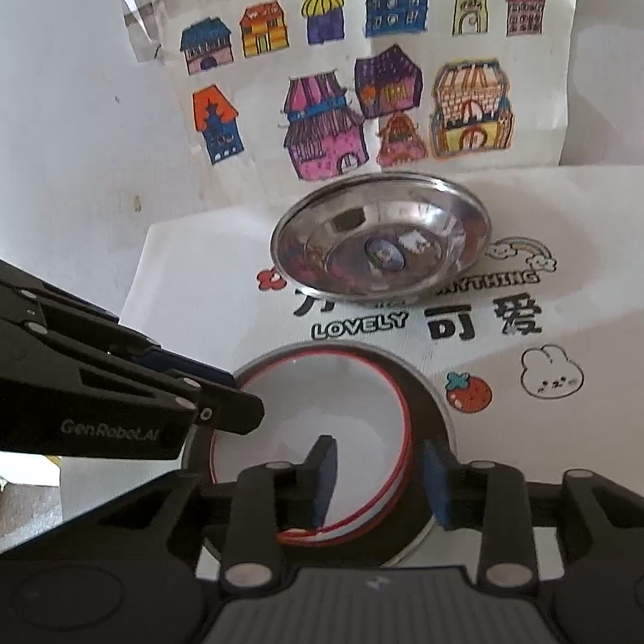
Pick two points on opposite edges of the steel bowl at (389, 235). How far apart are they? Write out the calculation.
True size ≈ 16.2 cm
Opposite edges: (271, 244), (490, 231)
Apparent size = √((490 − 271)² + (244 − 231)²) = 219 px
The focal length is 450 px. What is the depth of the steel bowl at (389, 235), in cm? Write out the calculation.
Depth = focal length × true size ÷ apparent size = 450 × 16.2 ÷ 219 = 33.3 cm
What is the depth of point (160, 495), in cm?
7.8
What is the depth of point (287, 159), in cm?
40.5
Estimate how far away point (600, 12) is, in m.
0.295
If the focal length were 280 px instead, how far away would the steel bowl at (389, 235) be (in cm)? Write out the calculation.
Depth = focal length × true size ÷ apparent size = 280 × 16.2 ÷ 219 = 20.7 cm
